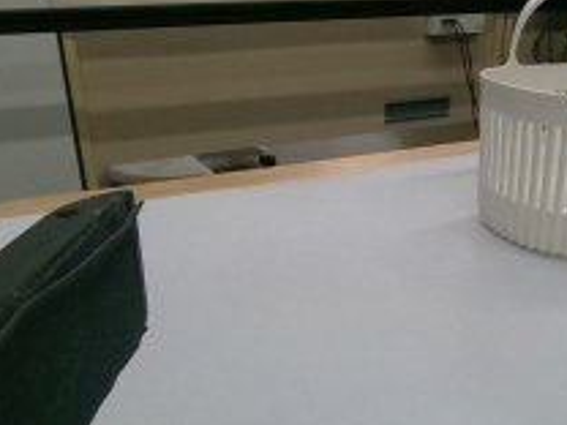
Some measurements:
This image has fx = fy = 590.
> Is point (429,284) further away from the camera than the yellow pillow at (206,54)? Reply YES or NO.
not in the image
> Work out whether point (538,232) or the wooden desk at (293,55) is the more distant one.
the wooden desk at (293,55)
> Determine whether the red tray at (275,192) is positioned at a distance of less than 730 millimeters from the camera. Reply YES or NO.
no red tray in view
